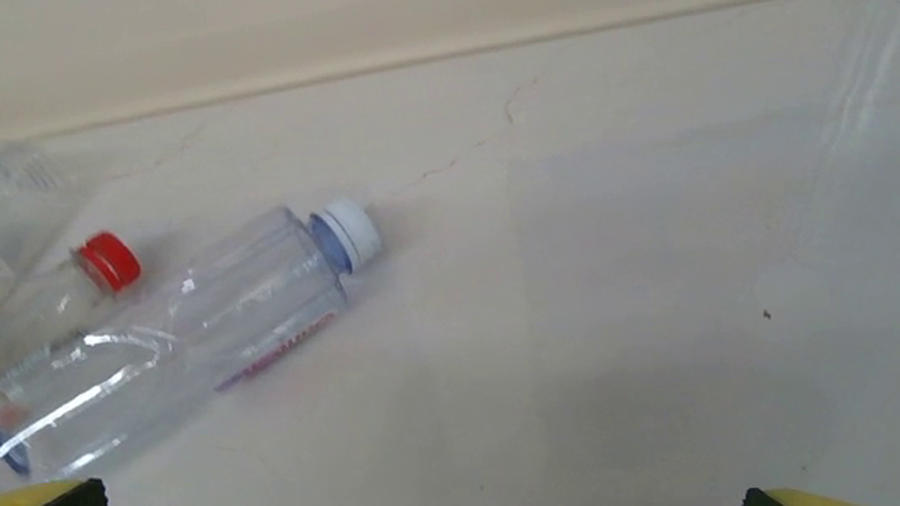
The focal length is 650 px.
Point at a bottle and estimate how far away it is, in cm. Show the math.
Position in the image: (94, 396)
Edge pixels: (145, 296), (207, 397)
Size in the image = √((207 - 145)² + (397 - 296)²) = 119 px
True size ≈ 5.0 cm
Distance from the camera = focal length · true size / size in the image = 650 · 5.0 / 119 = 27.3 cm
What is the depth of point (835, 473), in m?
0.21
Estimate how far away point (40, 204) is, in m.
0.39
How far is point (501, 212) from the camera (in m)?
0.33
